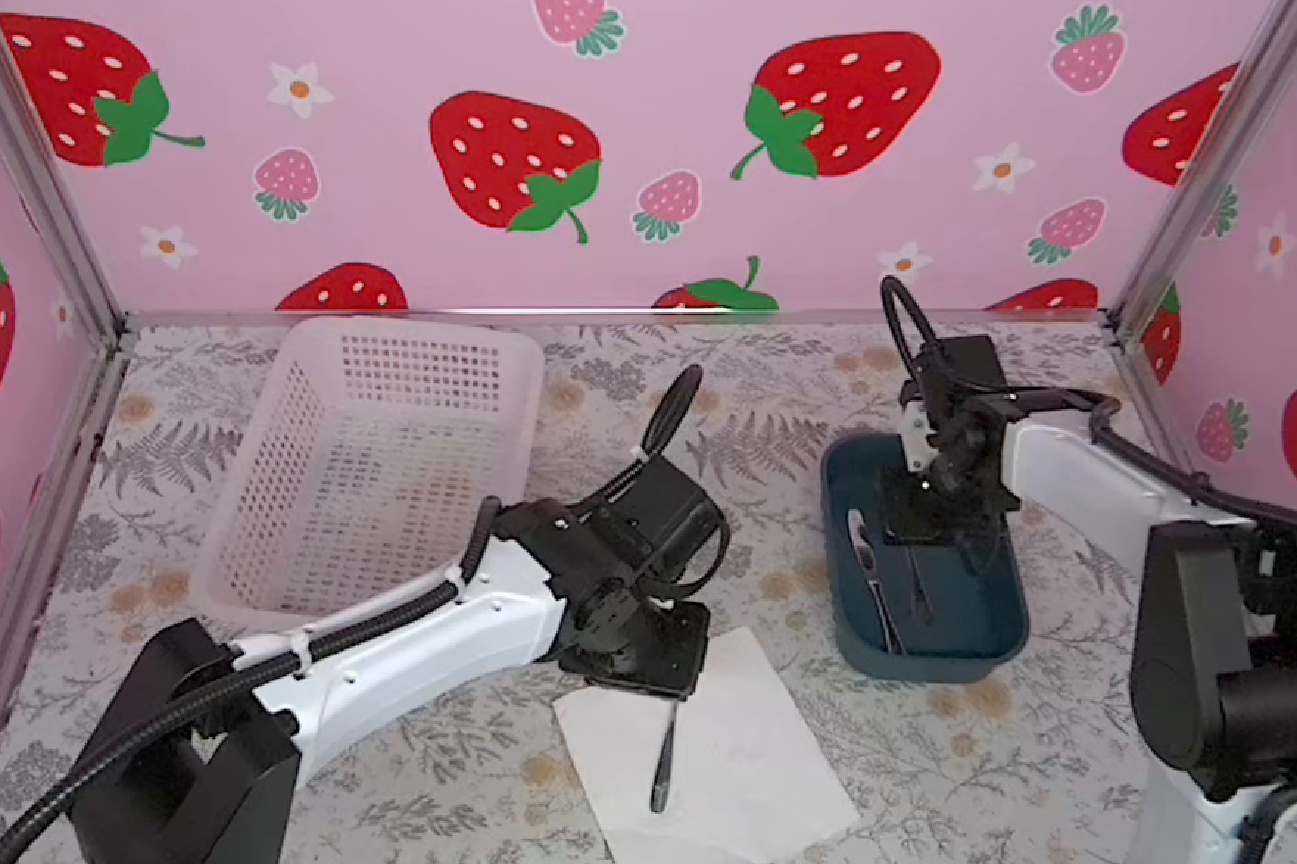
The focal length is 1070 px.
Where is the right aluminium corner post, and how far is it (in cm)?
(1277, 111), 103.6 cm
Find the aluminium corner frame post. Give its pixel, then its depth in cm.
(94, 242), 119.4 cm
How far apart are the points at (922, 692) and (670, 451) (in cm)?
34.1
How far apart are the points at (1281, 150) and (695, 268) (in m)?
0.583
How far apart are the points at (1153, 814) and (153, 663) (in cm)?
54.1
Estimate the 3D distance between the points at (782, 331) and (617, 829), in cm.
60.6
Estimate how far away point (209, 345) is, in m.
1.227
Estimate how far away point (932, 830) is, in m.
0.871
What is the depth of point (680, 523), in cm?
68.7
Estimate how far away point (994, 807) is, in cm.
88.6
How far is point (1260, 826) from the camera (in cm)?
55.9
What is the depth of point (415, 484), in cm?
108.6
